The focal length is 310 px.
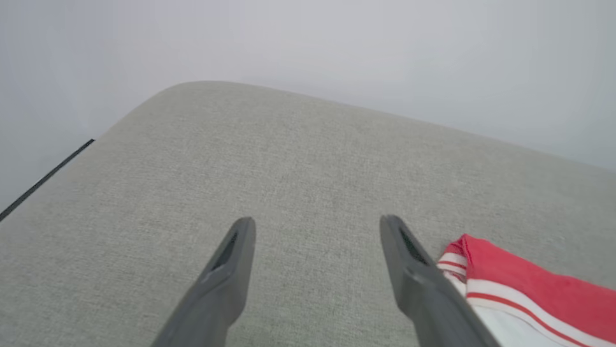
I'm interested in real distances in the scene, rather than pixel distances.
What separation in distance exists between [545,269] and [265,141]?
27.3 centimetres

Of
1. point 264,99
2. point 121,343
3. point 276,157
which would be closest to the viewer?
point 121,343

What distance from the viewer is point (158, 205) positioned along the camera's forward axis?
257 millimetres

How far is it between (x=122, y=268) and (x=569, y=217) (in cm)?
37.4

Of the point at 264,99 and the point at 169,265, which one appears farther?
the point at 264,99

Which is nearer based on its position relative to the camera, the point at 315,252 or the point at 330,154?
the point at 315,252

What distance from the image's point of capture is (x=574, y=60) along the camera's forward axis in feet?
1.491

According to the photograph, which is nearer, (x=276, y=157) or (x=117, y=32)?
(x=276, y=157)

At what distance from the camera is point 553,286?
213mm

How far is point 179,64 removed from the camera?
56.3 cm

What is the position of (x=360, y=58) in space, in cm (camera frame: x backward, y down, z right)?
(-50.9, -18.9, 8.5)

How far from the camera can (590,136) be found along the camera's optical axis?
52.3 cm

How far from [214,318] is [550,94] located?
0.621 meters

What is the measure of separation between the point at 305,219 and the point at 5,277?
0.685 ft

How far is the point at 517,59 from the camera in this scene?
18.45 inches

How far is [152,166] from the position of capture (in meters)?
0.294

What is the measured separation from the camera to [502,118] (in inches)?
20.89

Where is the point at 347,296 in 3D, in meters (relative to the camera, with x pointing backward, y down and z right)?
(-0.202, 0.080, 0.026)

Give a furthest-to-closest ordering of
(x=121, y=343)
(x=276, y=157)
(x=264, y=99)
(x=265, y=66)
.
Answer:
1. (x=265, y=66)
2. (x=264, y=99)
3. (x=276, y=157)
4. (x=121, y=343)

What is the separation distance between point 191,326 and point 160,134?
0.310 m

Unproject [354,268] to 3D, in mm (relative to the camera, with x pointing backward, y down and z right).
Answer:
(-217, 67, 33)

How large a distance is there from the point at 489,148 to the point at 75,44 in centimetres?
70.1

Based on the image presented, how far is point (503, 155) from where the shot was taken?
342mm
